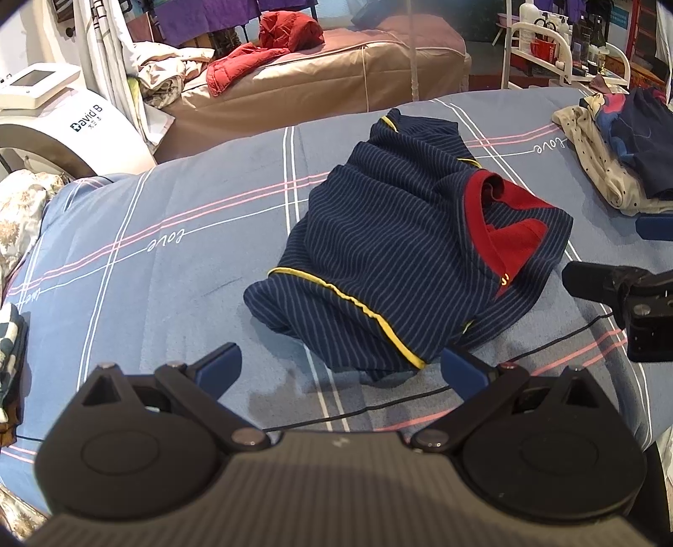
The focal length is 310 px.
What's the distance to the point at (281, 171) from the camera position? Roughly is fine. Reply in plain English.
Somewhere near 0.45 meters.
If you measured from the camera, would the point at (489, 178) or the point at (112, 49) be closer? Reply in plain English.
The point at (489, 178) is closer.
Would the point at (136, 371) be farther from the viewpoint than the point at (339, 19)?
No
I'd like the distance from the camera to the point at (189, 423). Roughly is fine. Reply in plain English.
It's 0.06 meters away.
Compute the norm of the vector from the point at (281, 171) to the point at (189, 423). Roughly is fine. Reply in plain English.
Estimated: 0.44 meters.
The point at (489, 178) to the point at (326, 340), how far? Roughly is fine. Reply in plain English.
About 0.23 meters, straight-line.
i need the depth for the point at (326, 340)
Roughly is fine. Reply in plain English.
Looks like 0.24 meters.
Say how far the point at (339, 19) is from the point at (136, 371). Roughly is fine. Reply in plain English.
Best guess: 3.00 meters.
